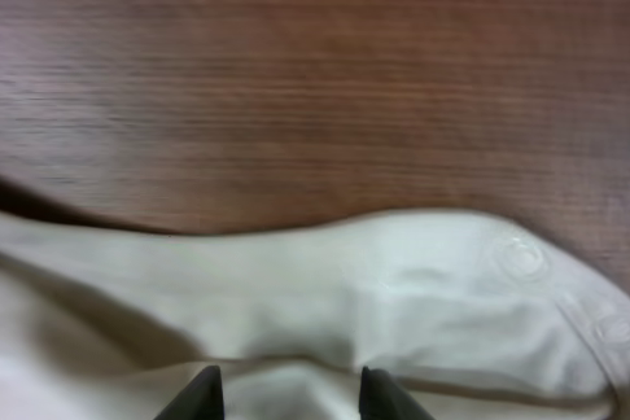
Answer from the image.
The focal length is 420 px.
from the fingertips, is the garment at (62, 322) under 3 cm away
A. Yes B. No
B
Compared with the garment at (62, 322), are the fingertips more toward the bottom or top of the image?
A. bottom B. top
A
